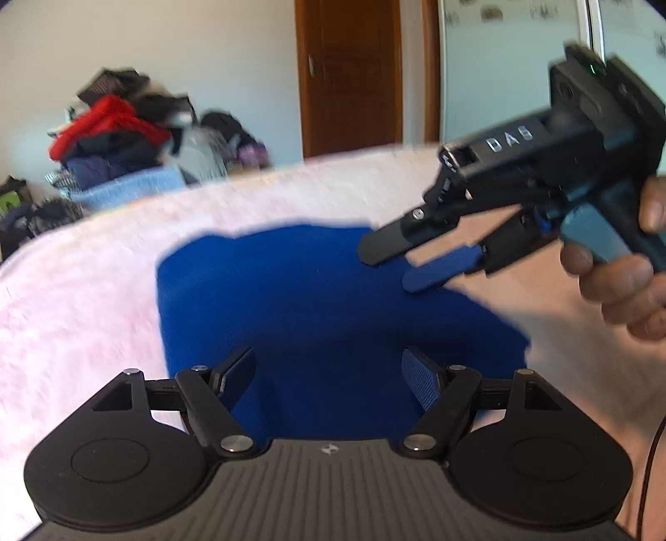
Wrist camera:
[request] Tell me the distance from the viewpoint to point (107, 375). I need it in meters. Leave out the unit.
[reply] 0.186
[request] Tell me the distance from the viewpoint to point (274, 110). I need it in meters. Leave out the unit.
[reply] 2.004
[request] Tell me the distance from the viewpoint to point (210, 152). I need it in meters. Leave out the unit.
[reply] 1.602
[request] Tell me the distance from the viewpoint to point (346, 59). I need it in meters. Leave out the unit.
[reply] 1.927
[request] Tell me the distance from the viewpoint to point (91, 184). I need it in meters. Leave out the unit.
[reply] 1.112
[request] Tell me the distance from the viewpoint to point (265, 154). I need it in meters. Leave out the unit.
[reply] 1.945
